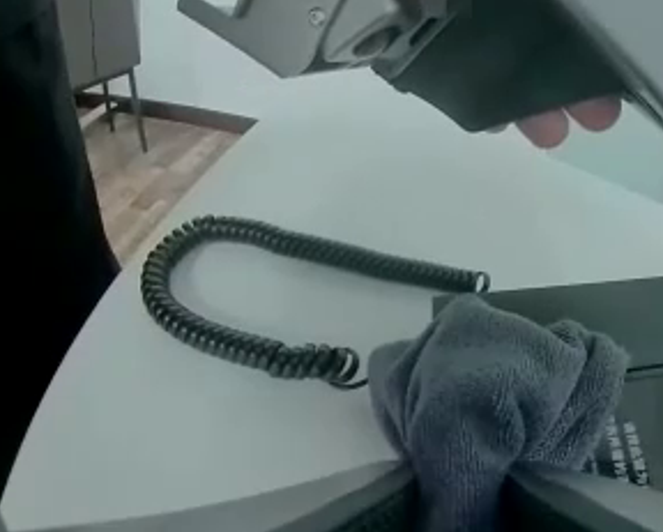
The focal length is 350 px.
What distance separates the point at x=353, y=93 from the camera, in centimeters? Around 36.5 cm.
What's the as-the-crow-flies distance from the point at x=473, y=178 to the point at x=353, y=166, in centimeters? Approximately 10.2 cm.
How far from the camera would you say the point at x=242, y=65 is, in centimeters? Its depth is about 157.2 cm.
What is the depth value of the point at x=247, y=215, in centimeters? Roughly 22.1 cm from the viewpoint.
